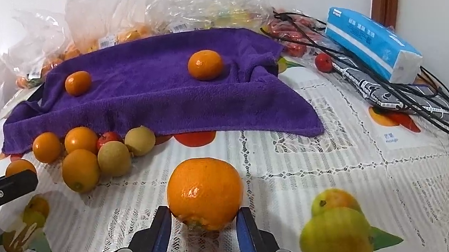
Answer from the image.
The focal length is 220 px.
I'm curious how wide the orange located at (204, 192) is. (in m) 0.039 m.
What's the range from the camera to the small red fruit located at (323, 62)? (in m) 0.247 m.
